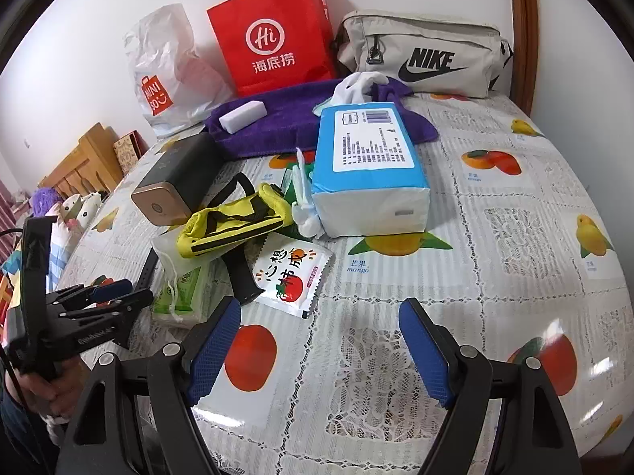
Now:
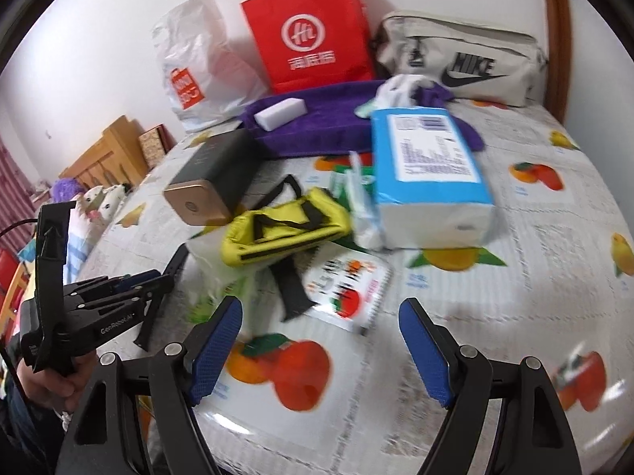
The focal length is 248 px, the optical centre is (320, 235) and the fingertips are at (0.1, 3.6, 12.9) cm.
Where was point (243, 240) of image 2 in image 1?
[196, 234]
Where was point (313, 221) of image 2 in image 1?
[259, 214]
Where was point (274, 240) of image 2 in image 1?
[221, 232]
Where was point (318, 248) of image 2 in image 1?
[266, 240]
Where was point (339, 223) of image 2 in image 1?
[280, 214]
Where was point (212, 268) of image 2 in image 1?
[171, 261]
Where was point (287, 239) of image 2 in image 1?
[232, 230]
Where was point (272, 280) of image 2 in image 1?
[225, 271]
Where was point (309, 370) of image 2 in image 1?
[257, 352]
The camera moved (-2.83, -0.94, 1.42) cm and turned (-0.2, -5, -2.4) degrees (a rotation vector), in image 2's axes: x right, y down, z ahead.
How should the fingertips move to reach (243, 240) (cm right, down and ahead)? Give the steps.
Match in image 1: (196, 234)
Lens distortion: too large to triangulate
Estimated depth ≈ 18.5 cm
Right of the camera ≈ -5.9 cm
Down from the camera ≈ 0.4 cm
From the fingertips = (right, down, depth) - fingertips = (-5.9, 0.4, 18.5) - (0.1, 3.6, 12.9) = (-6.0, -3.2, 5.6) cm
Is that point where the fingertips would close? no
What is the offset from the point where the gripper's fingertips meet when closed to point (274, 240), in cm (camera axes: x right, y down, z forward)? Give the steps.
Match in image 1: (221, 232)
Lens distortion: too large to triangulate
Estimated depth ≈ 18.2 cm
Right of the camera = (x - centre x) × depth / focal length = (274 - 320) × 18.2 / 248 = -3.4 cm
Down from the camera = (y - centre y) × depth / focal length = (240 - 235) × 18.2 / 248 = 0.4 cm
From the fingertips = (right, down, depth) - fingertips = (-3.4, 0.4, 18.2) - (0.1, 3.6, 12.9) = (-3.5, -3.2, 5.3) cm
Is that point where the fingertips would close? no
